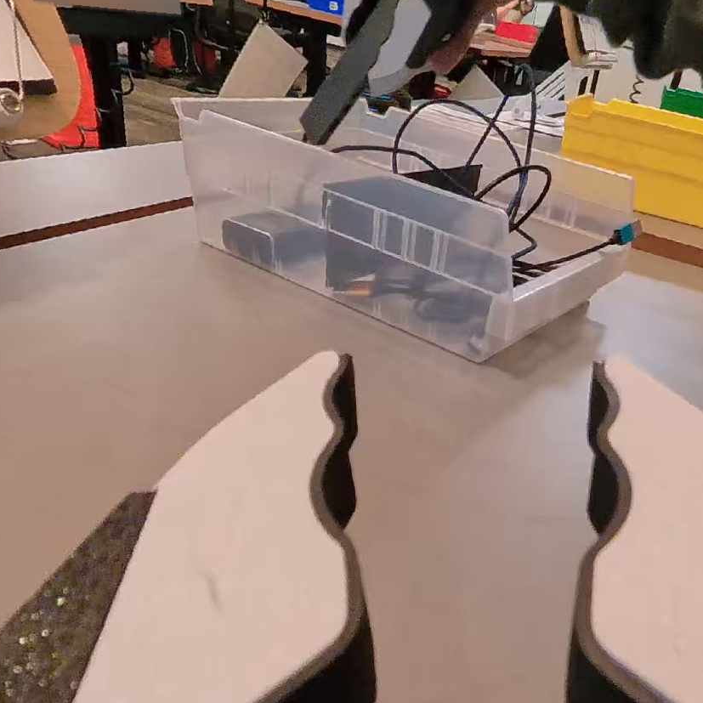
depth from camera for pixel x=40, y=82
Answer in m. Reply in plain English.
The distance from the camera to pixel x=40, y=82 is 0.475 meters.
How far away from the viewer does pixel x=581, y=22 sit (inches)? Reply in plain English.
The range from the camera to pixel x=581, y=22 is 46.5 inches.
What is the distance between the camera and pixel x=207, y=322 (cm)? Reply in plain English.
Pixel x=207, y=322 appears at a camera distance of 45.5 centimeters.
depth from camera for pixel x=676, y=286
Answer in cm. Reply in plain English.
From where the picture was taken, pixel x=676, y=286 is about 62.7 centimeters away.
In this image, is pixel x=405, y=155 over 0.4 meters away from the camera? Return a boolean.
True
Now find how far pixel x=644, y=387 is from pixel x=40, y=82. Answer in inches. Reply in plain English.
The distance of pixel x=40, y=82 from pixel x=644, y=387 is about 18.2 inches.
